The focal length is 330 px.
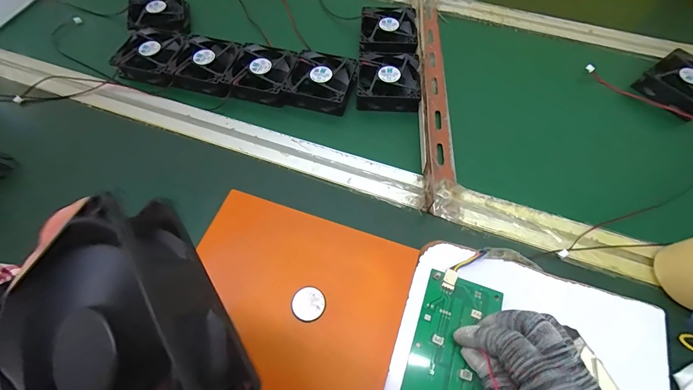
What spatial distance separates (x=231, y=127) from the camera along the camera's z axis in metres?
0.41

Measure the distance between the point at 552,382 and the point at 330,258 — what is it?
185 mm

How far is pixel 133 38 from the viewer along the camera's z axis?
1.535 feet

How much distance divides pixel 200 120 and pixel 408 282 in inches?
12.55

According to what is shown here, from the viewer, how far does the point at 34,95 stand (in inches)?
17.16

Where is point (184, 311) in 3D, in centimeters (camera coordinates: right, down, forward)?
(-4.9, 3.5, 9.9)

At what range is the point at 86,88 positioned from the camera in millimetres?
447

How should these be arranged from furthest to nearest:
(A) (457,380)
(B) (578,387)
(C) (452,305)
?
(C) (452,305) → (A) (457,380) → (B) (578,387)

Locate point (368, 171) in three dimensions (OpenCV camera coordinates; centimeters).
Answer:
(2.6, -2.7, 37.8)

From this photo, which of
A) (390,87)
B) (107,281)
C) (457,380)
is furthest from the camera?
(390,87)

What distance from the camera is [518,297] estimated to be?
11.50 inches

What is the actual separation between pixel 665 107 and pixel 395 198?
0.38 meters

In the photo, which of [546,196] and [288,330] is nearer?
[288,330]

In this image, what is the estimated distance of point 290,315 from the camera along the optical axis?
0.928 feet

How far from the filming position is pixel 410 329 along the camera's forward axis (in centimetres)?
28.2

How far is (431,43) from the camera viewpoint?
1.553 feet

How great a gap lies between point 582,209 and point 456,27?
32.7 centimetres

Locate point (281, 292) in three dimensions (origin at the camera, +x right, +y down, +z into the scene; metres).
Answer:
(-0.058, 0.086, 0.291)

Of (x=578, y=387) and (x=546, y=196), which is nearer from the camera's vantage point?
(x=578, y=387)

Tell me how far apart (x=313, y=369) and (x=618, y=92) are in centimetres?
51.3

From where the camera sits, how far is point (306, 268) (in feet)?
0.99

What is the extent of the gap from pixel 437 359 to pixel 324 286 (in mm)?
112

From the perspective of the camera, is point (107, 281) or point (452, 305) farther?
point (452, 305)
